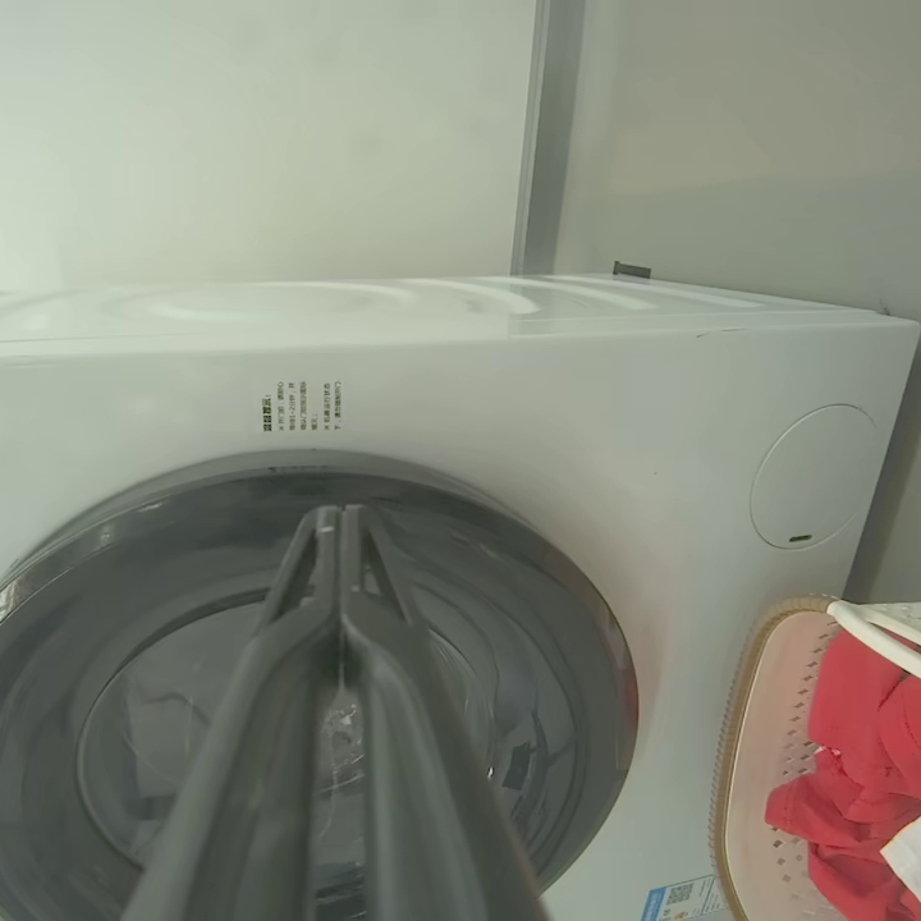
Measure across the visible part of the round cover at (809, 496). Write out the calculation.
Real span ≈ 10.9 cm
Endpoints: (792, 548), (840, 404)
Span in the image = √((840 − 792)² + (548 − 404)²) = 152 px
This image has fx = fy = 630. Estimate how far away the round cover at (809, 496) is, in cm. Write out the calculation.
Distance from the camera = focal length × real span / span in the image = 630 × 10.9 / 152 = 45.2 cm
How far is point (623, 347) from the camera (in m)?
0.40
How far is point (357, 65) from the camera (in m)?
0.82
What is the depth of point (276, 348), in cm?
36.4
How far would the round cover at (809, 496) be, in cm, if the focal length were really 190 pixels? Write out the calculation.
Distance from the camera = focal length × real span / span in the image = 190 × 10.9 / 152 = 13.6 cm
